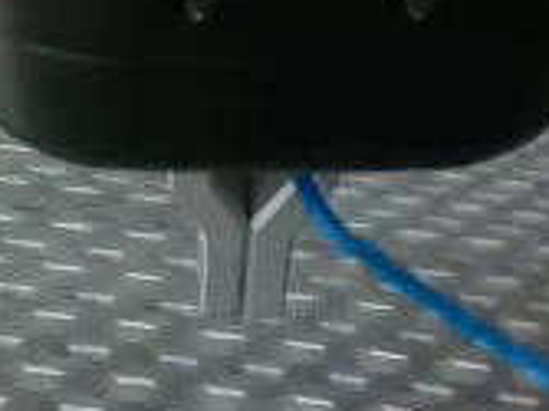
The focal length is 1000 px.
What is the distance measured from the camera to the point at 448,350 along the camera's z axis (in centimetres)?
25.0

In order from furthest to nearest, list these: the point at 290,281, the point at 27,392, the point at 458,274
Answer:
the point at 458,274, the point at 290,281, the point at 27,392

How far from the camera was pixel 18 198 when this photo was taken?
0.269 metres

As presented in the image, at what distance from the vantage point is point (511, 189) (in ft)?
1.106

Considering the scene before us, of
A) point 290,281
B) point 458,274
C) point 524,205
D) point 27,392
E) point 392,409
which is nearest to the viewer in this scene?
point 27,392

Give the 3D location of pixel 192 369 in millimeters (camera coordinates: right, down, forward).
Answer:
(-18, 37, 222)

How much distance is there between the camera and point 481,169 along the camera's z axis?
34.6cm

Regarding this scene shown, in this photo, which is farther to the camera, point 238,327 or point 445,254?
point 445,254

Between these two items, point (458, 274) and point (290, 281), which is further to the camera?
point (458, 274)

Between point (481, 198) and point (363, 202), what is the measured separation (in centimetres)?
4.2

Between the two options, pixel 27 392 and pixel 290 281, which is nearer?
pixel 27 392

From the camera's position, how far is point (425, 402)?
23.0cm

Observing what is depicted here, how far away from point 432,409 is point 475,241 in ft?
0.276

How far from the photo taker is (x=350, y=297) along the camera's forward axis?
261 mm

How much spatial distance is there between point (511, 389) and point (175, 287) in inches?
3.28

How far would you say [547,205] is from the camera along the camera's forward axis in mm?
331

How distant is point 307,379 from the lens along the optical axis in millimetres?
228

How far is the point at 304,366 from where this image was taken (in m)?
0.231

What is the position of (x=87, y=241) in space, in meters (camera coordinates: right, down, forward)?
(-0.049, 0.009, 0.258)

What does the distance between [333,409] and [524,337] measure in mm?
66

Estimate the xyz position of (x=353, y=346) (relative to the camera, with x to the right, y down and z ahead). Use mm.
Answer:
(19, 34, 242)

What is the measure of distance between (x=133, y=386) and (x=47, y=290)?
3.8 cm

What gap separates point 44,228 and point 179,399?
7.1cm
